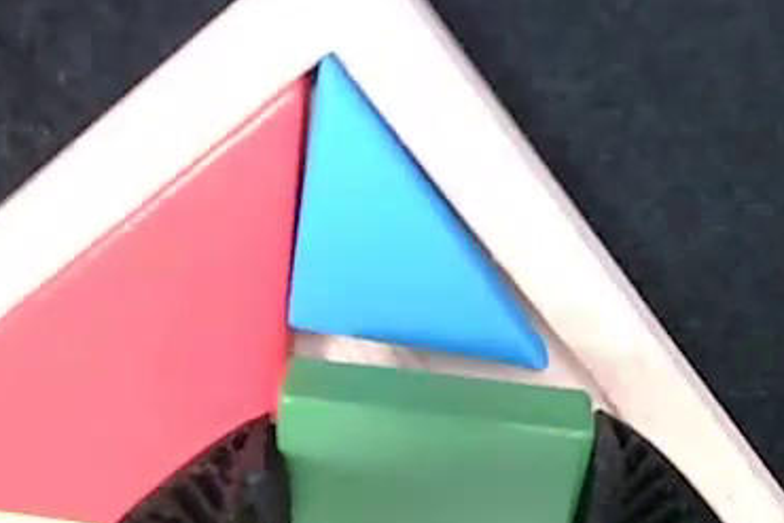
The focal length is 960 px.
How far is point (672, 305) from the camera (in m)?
0.135
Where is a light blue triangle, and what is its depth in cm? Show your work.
Position in the image: (388, 250)
Opposite edges: (291, 322), (448, 201)
Size in pixels = √((448 − 291)² + (322 − 201)²) = 198 px
Real size ≈ 2.8 cm
Distance = focal length × real size / size in pixels = 960 × 2.8 / 198 = 13.6 cm
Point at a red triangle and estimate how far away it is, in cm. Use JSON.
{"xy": [115, 377], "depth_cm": 14.2}
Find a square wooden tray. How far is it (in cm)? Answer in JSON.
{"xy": [632, 322], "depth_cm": 13.4}
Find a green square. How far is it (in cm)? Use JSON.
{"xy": [424, 494], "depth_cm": 12.3}
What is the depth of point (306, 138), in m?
0.124
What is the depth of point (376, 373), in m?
0.123
